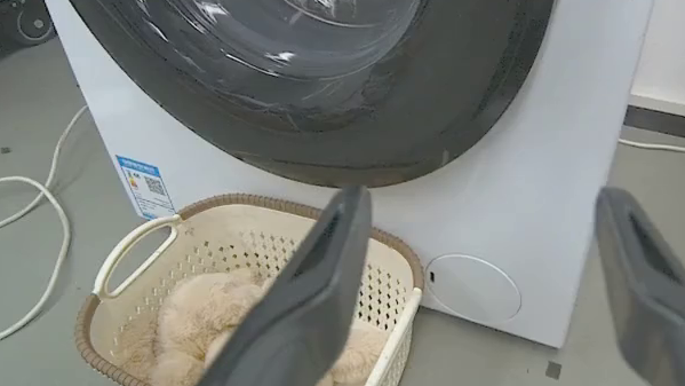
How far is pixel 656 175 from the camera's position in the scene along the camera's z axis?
87.0 centimetres

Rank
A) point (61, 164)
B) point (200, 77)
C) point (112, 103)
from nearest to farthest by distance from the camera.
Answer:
1. point (200, 77)
2. point (112, 103)
3. point (61, 164)

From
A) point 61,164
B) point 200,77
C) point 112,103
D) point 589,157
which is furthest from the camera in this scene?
point 61,164

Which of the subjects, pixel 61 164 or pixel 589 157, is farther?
pixel 61 164

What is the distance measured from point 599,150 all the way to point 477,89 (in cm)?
12.5

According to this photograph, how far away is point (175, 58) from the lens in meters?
0.565

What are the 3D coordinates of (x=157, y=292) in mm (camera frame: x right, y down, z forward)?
(-194, 105, 662)

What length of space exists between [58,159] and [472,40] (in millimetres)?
885

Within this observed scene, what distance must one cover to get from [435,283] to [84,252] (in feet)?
1.688

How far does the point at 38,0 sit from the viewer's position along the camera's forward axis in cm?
139.4

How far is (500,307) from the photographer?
2.033 feet

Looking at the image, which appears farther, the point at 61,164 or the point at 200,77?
the point at 61,164

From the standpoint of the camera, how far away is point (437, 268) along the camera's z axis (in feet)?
2.052

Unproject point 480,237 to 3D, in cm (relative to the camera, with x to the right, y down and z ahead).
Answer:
(14.0, 4.5, 56.2)

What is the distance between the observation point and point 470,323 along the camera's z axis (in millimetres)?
699

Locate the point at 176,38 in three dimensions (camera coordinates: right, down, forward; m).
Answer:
(-0.152, -0.146, 0.565)

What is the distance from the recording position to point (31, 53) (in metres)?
1.415

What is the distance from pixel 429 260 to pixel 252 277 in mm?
219

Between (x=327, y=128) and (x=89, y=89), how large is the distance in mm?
362

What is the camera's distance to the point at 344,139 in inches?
19.77

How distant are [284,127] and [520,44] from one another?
248mm

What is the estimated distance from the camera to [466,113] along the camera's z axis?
0.413 m
